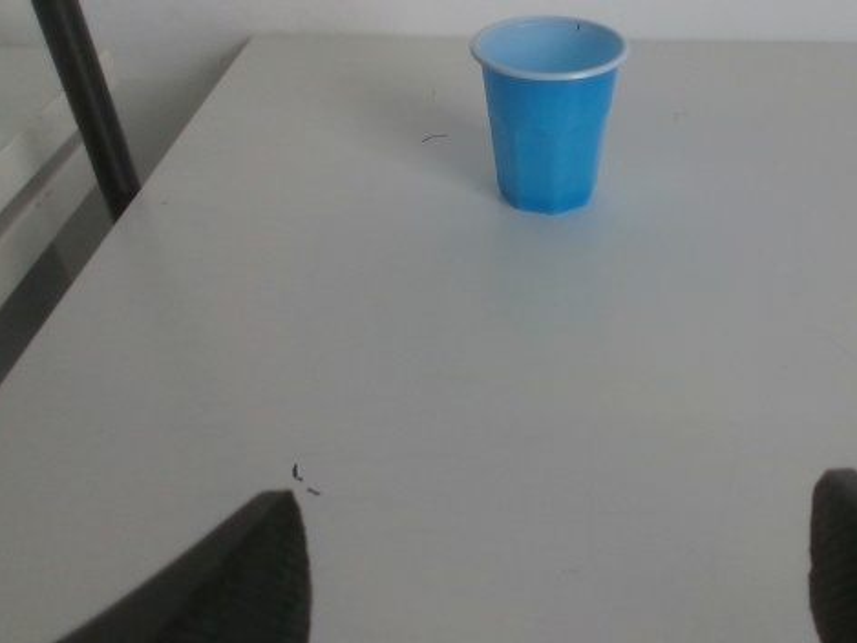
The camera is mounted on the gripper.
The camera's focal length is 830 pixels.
Looking down the gripper's axis, the fingertips are behind the cup by 34 cm.
The TCP, moving up or down in the tool frame to center on the cup, needs to go 5 cm up.
